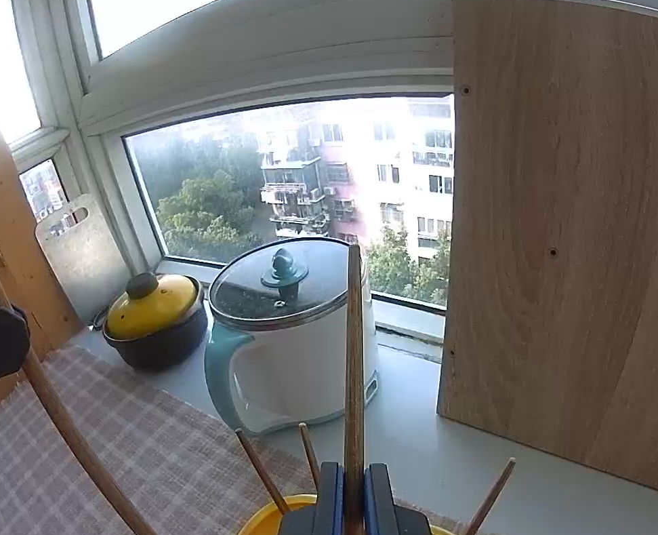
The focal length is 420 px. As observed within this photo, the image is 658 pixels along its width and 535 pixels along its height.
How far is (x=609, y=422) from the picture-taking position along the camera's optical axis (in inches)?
11.90

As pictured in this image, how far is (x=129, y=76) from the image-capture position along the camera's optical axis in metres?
0.552

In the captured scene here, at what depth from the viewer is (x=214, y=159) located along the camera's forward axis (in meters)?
0.644

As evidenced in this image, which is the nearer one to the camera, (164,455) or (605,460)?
(605,460)

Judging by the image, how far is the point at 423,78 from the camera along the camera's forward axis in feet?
1.204

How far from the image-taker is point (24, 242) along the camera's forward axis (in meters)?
0.613

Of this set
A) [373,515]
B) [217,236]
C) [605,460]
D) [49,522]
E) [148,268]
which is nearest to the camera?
[373,515]

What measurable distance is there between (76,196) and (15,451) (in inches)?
19.57

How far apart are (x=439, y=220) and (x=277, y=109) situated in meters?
0.257

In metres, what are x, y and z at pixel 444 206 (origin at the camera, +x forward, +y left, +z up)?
(0.477, -0.133, 0.075)

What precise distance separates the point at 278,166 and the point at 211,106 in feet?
0.426

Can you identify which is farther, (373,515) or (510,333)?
(510,333)

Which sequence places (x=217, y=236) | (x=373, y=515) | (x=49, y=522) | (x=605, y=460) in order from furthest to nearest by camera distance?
(x=217, y=236) > (x=49, y=522) > (x=605, y=460) > (x=373, y=515)

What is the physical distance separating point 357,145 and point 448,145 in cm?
11.6

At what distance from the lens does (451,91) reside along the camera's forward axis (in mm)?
387

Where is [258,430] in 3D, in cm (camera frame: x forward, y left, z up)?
(40.8, 7.6, -16.8)

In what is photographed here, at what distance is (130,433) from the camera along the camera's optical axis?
46.5cm

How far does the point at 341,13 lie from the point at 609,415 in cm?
44.9

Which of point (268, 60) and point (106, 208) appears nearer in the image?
point (268, 60)

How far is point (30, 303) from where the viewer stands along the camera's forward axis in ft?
2.079

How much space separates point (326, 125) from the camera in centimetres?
50.7

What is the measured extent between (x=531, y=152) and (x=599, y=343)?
167mm

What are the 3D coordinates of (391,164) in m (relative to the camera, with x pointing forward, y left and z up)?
(0.488, -0.072, 0.126)
